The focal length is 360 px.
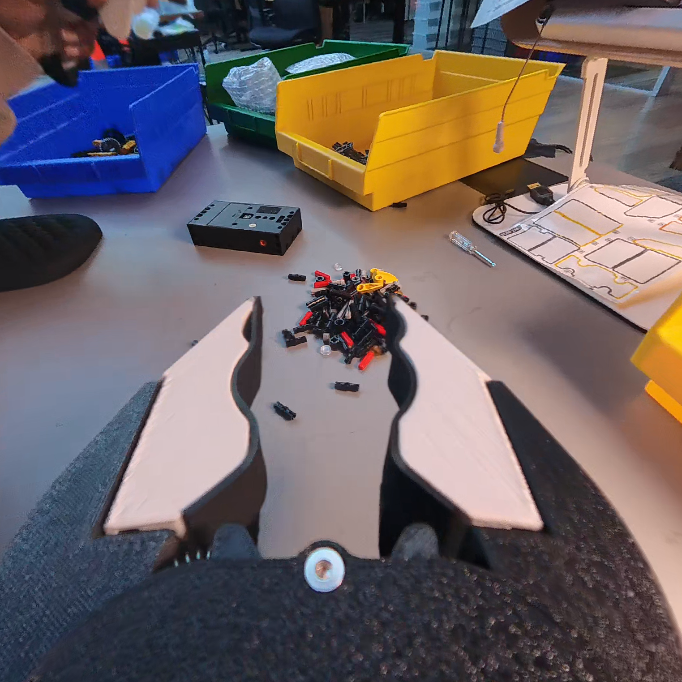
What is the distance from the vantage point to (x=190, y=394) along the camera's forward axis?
8.6 cm

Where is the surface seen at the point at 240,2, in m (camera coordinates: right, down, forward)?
(-1.383, -4.634, 4.800)

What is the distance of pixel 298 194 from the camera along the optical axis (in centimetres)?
45.8

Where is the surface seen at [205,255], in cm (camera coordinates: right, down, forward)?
(-14.1, -8.9, 36.5)

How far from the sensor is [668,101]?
2.929 meters

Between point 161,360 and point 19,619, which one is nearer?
point 19,619

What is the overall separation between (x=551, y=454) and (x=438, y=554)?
0.032 m

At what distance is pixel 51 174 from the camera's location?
443mm

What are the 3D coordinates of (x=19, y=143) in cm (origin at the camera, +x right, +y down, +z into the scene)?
(-44.6, -27.4, 47.8)

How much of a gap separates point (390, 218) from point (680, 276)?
0.254 metres

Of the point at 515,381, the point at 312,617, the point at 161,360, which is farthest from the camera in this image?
the point at 161,360

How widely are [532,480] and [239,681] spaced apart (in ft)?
0.187

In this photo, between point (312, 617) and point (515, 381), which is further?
point (515, 381)

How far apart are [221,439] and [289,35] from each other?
153.56 inches

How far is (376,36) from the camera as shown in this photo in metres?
4.781

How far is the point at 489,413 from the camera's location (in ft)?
0.277

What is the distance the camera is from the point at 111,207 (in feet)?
1.491

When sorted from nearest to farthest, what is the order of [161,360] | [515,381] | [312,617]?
[312,617]
[515,381]
[161,360]

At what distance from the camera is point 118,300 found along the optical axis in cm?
31.9

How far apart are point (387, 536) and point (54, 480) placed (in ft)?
0.623

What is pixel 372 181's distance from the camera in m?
0.378

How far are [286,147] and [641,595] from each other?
53.0 cm
